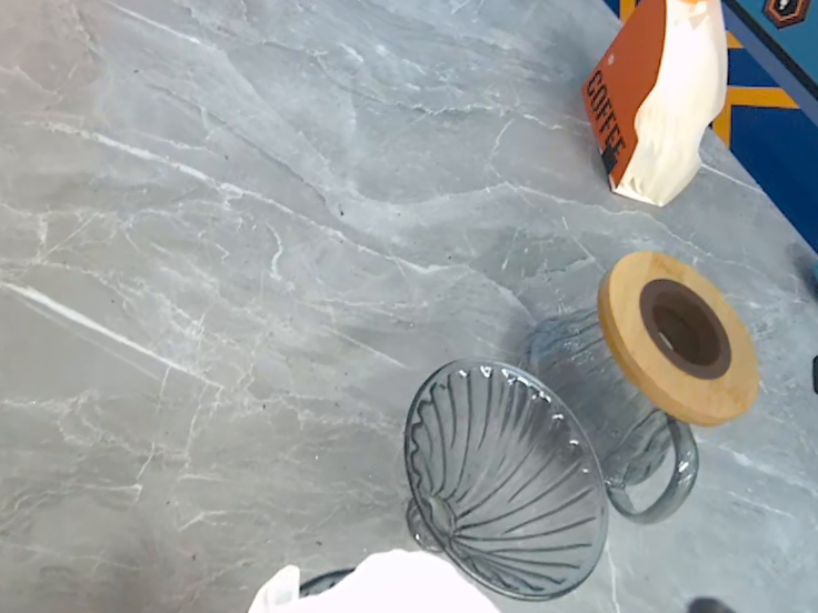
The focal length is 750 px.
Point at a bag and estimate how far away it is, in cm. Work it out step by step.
Position in the image: (617, 108)
Endpoints: (598, 63), (718, 113)
Apparent size = √((718 − 598)² + (113 − 63)²) = 130 px
Real size ≈ 11.1 cm
Depth = focal length × real size / apparent size = 750 × 11.1 / 130 = 64.0 cm
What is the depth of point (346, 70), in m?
0.62
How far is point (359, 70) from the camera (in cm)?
63.0
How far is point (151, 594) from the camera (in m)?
0.35
